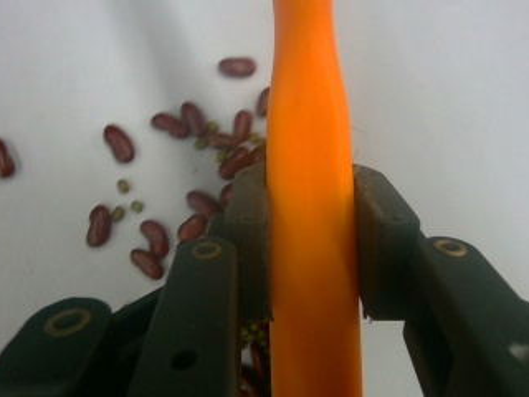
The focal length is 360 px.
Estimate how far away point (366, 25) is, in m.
0.186
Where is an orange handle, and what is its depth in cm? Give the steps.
Position in the image: (316, 349)
Edge pixels: (270, 199), (353, 197)
Size in pixels = √((353 − 270)² + (199 − 197)²) = 83 px
Actual size ≈ 1.8 cm
Depth = focal length × actual size / size in pixels = 360 × 1.8 / 83 = 7.8 cm
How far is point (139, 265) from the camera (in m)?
0.138
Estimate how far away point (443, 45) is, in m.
0.200
